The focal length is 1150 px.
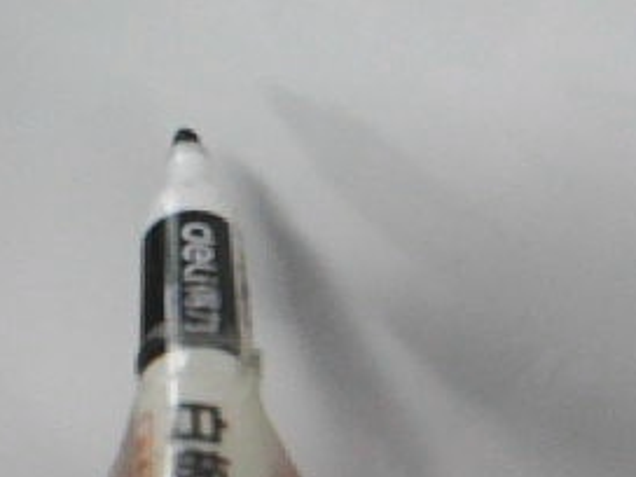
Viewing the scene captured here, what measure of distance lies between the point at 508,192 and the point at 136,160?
9.4 centimetres

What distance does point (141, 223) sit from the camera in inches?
10.03

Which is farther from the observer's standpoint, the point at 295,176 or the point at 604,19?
the point at 295,176

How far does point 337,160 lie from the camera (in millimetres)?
209

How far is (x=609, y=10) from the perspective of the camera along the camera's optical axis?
0.168 m

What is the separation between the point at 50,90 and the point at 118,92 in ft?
0.079

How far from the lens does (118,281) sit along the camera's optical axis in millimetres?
268

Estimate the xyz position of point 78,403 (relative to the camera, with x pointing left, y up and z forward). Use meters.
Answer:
(0.063, -0.043, 0.297)

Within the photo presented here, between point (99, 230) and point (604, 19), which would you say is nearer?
point (604, 19)

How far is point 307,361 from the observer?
232 mm

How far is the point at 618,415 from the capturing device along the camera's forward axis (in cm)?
18.2

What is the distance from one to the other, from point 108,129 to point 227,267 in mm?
113

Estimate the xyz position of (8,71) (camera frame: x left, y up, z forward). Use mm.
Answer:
(73, 40, 270)

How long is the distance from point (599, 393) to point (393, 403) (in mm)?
44

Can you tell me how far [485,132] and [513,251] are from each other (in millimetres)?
19

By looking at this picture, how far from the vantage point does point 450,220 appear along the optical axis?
195mm

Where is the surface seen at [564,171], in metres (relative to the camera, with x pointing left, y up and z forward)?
(-0.037, 0.010, 0.179)

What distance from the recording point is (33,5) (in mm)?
255

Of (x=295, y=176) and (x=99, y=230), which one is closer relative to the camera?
(x=295, y=176)

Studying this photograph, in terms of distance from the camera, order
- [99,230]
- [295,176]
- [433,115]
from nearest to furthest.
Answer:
[433,115] < [295,176] < [99,230]

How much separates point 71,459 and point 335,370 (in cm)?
11.5

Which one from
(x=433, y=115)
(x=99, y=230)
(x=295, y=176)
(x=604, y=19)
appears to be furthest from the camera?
(x=99, y=230)

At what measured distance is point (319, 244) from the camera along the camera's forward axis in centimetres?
21.9
